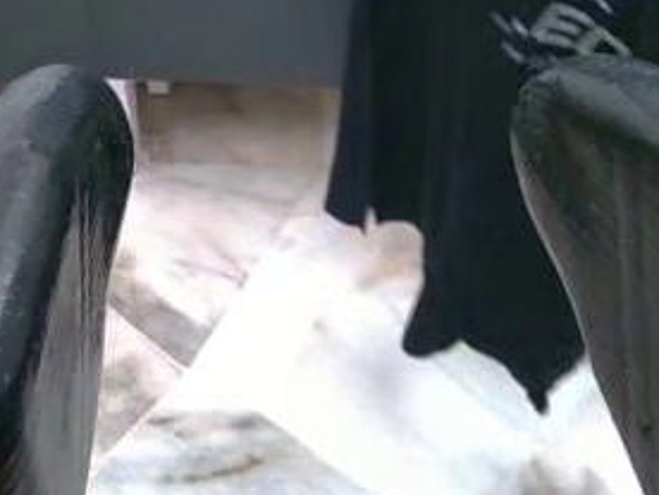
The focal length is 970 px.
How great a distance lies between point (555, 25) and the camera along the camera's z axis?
0.695m

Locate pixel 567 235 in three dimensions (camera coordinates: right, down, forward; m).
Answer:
(0.022, -0.001, 0.097)

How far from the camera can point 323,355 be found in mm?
1188

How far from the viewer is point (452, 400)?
1.135 m

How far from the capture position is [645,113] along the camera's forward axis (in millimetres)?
83

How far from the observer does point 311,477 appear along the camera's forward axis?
3.447ft

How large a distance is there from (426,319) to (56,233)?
894 mm

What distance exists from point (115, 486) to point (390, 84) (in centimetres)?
51.3

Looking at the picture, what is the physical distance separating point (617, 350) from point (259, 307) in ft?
3.850

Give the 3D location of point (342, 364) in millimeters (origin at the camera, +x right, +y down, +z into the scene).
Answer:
(11, 137, 1175)

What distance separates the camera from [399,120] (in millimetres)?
938

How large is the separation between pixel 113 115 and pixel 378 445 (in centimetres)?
101.8

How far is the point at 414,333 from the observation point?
38.37 inches

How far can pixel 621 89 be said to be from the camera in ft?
0.290

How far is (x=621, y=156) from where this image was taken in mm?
83

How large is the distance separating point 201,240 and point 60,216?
4.279ft

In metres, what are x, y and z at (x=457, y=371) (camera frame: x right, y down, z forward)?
(0.142, 0.141, 1.167)
